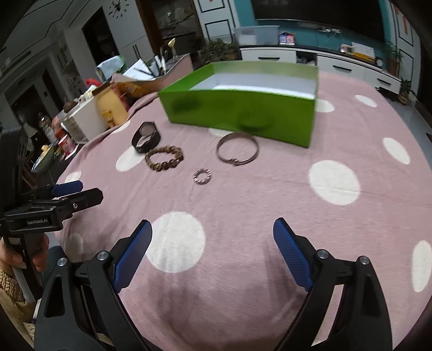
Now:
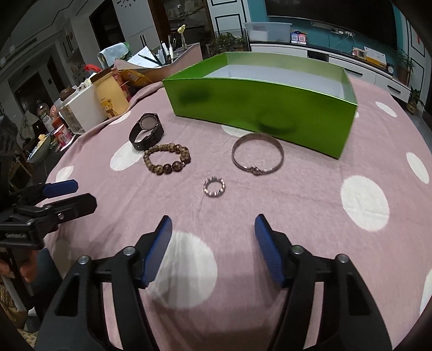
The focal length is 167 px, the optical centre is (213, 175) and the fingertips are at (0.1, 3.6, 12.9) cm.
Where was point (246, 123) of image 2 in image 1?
[229, 125]
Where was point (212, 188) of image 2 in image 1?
[200, 177]
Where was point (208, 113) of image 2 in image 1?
[198, 119]
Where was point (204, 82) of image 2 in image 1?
[194, 94]
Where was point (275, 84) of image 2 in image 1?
[252, 92]
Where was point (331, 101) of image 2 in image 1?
[299, 102]
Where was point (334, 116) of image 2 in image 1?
[301, 113]
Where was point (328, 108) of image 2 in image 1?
[297, 108]
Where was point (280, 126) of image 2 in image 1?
[257, 125]
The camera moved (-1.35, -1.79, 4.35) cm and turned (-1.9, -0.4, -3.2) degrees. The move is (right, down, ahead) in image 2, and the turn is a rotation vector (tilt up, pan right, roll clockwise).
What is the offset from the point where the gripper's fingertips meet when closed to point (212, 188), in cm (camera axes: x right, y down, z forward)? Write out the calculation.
Match in image 1: (200, 177)
Lens distortion: small
Without the rotation = (200, 177) rotated by (1.9, 0.4, 3.2) degrees = (201, 171)
Shift in y = 171 - 188 = -17 px
Pixels from centre = 171 - 175 = -4 px
Depth = (focal length * move down - pixels from centre * move ahead) / shift = (167 * (-1.79) - (-4) * 4.35) / (-17) = (-298.93 - (-17.4)) / (-17) = -281.53 / (-17) = 16.6 cm
Right of the camera = (x - centre x) * depth / focal length = (212 - 213) * 16.6 / 167 = -0.1 cm
Down from the camera = (y - centre y) * depth / focal length = (188 - 175) * 16.6 / 167 = 1.3 cm
Offset = (right, down, depth) - fingertips = (-0.1, 1.3, 16.6) - (0.1, 3.6, 12.9) = (-0.2, -2.3, 3.7) cm
Between the fingers? no
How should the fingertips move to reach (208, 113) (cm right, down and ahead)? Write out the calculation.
Match in image 1: (198, 119)
Lens distortion: small
Without the rotation = (198, 119) rotated by (1.9, 0.4, 3.2) degrees = (202, 112)
Shift in x = 202 - 208 = -6 px, too small to triangulate
Estimated depth ~ 23.7 cm
Right of the camera ~ -0.7 cm
Down from the camera ~ -9.2 cm
Offset = (right, down, depth) - fingertips = (-0.7, -9.2, 23.7) - (0.1, 3.6, 12.9) = (-0.8, -12.8, 10.8) cm
Between the fingers? no
